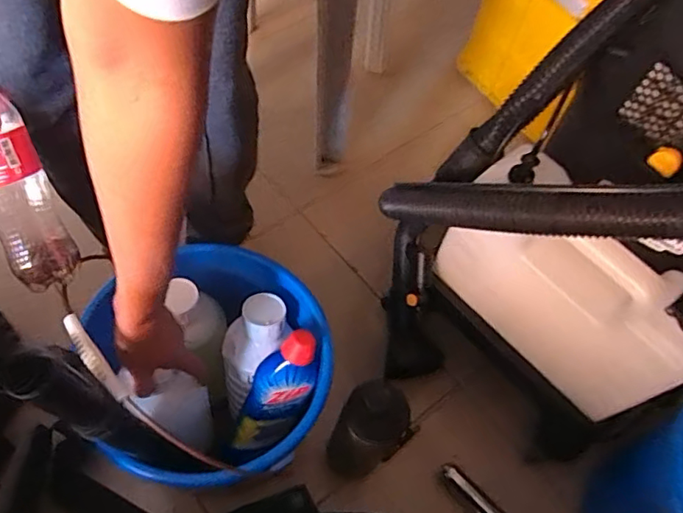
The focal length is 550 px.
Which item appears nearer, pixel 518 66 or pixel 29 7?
pixel 29 7

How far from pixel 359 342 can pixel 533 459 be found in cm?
30.4

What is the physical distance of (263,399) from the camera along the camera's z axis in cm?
56.1

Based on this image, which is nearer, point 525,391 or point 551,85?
point 551,85

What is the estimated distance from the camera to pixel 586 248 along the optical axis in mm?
580

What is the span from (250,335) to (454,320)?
12.30 inches

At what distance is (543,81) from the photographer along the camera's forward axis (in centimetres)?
59.0

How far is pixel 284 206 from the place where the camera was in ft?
3.159

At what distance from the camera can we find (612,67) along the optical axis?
1.913ft

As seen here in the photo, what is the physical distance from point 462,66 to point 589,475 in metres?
0.804

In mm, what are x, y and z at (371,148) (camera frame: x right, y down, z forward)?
(54, -201, 1074)

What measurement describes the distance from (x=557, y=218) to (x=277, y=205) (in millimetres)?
554

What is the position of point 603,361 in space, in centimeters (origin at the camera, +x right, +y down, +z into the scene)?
(27.5, 11.4, 59.0)

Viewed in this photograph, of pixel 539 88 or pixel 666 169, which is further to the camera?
pixel 539 88

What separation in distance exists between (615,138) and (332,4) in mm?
433

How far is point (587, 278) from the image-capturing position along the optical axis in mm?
578

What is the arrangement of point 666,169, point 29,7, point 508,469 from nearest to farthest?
1. point 29,7
2. point 666,169
3. point 508,469

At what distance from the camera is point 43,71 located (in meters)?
0.510

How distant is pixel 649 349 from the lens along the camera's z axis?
1.757 feet

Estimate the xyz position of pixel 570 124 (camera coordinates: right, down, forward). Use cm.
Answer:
(24.2, -13.7, 61.8)

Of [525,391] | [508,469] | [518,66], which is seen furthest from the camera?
[518,66]

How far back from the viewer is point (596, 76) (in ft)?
1.961

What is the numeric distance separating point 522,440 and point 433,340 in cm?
18.1
